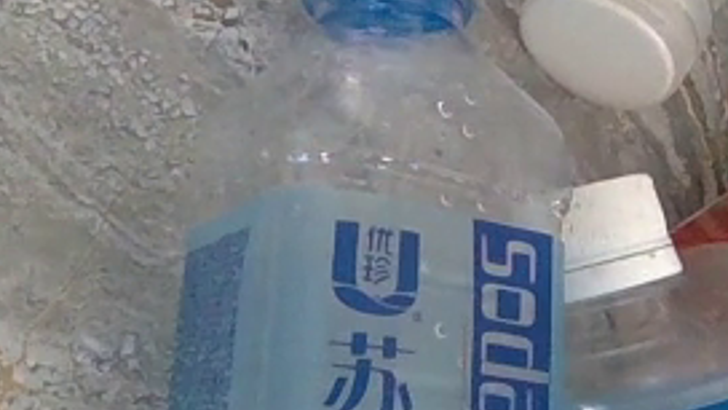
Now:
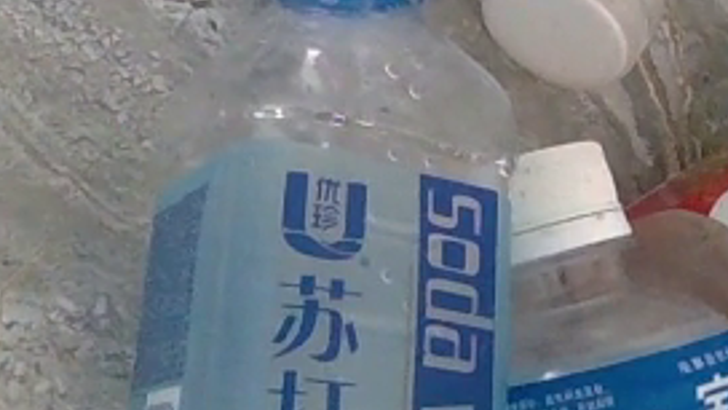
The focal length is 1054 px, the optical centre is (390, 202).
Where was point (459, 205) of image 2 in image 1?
[513, 251]
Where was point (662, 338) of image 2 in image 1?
[719, 388]
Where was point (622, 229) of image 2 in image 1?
[673, 266]
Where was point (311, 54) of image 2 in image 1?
[359, 91]
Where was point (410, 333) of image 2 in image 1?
[465, 391]
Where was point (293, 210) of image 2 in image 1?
[343, 262]
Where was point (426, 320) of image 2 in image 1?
[482, 377]
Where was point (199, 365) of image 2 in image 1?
out of view
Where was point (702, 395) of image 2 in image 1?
out of view
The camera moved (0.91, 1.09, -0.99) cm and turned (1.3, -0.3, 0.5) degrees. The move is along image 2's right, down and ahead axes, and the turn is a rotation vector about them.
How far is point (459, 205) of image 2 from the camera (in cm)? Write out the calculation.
In image 1: (513, 251)
Lens distortion: small
Without the rotation = (513, 251) rotated by (-1.3, 0.3, -0.5) degrees = (519, 274)
Parallax in y = 274 - 205 = 69 px
Pixels from centre = 274 - 202 = 72 px
Depth = (focal length * move down - pixels from centre * move ahead) / parallax = (1054 * 1.09 - 72 * (-0.99)) / 69 = (1148.86 - (-71.28)) / 69 = 1220.14 / 69 = 17.7 cm
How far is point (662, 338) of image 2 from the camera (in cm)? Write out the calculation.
In image 1: (719, 388)
Lens distortion: small
Without the rotation = (719, 388) rotated by (-1.3, 0.3, -0.5) degrees = (728, 410)
Parallax in y = 410 - 338 = 72 px
Pixels from centre = 410 - 202 = 208 px
Depth = (focal length * move down - pixels from centre * move ahead) / parallax = (1054 * 1.09 - 208 * (-0.99)) / 72 = (1148.86 - (-205.92)) / 72 = 1354.78 / 72 = 18.8 cm
